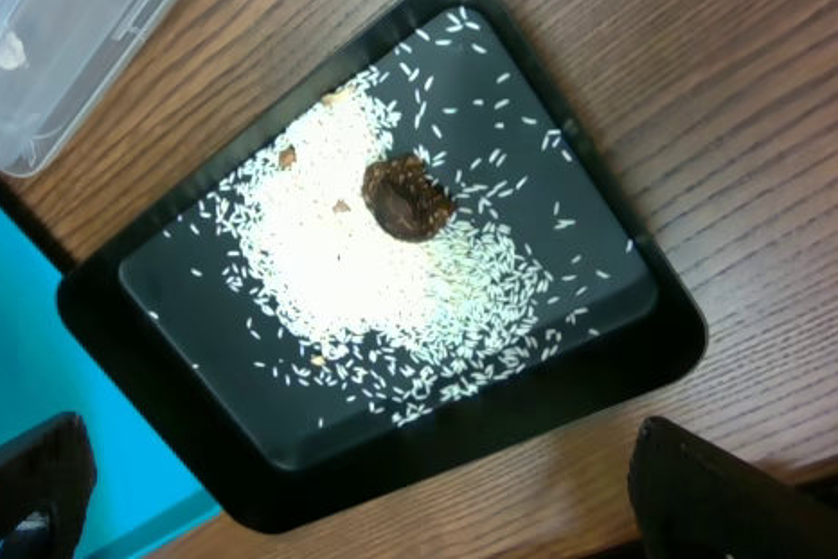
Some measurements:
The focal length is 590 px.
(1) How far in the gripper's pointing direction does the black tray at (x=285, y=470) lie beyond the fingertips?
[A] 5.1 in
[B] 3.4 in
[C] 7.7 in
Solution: C
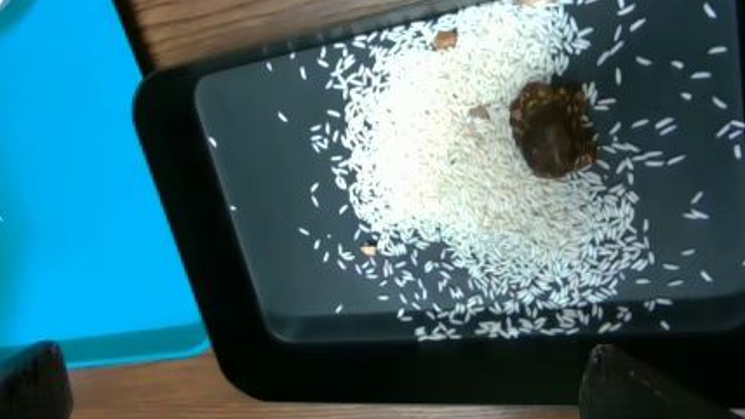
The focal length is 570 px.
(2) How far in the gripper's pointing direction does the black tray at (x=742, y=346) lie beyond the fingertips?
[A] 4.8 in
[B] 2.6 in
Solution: A
